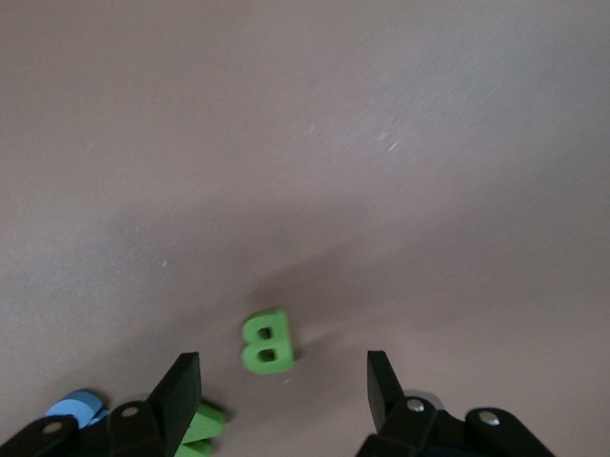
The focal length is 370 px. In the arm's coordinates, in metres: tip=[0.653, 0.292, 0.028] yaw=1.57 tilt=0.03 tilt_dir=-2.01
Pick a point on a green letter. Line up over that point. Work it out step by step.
Green letter: at (268, 354)
Going straight down, the gripper lands at: (286, 342)
Error right in the image ≈ -0.010 m
Error up in the image ≈ -0.008 m
Image right, in the arm's axes = (cos(yaw), sin(yaw)) = (cos(1.57), sin(1.57)) = (0.001, 1.000)
Image up, in the arm's axes = (-sin(yaw), cos(yaw)) = (-1.000, 0.001)
Move = error right · image right + error up · image up = -0.010 · (0.001, 1.000) + (-0.008) · (-1.000, 0.001) = (0.008, -0.010) m
New position = tip + move = (0.653, 0.292) + (0.008, -0.010) = (0.661, 0.282) m
Length of the move = √(0.008² + (-0.010)²) = 0.013 m
Lined up already (within 0.02 m)? 0.013 < 0.02, so yes
